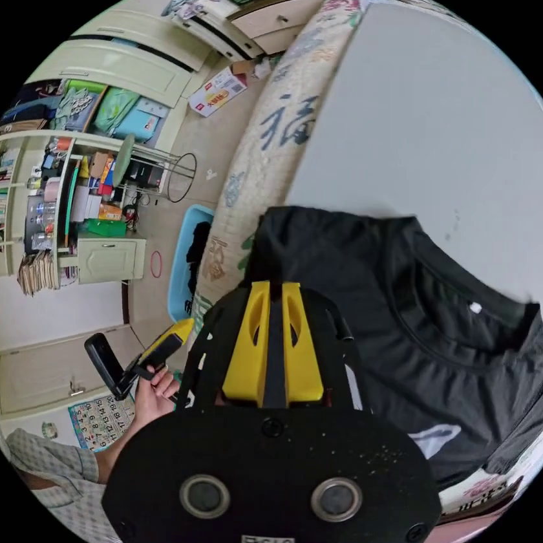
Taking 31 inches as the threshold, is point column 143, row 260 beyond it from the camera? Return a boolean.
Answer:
true
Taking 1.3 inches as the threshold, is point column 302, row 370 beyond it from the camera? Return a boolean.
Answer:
true
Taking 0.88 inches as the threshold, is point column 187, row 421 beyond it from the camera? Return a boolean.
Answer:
true
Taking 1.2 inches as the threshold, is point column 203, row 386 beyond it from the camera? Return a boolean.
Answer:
true
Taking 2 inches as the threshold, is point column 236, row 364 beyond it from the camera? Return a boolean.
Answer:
true
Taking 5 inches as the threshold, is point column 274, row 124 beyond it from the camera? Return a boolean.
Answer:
true
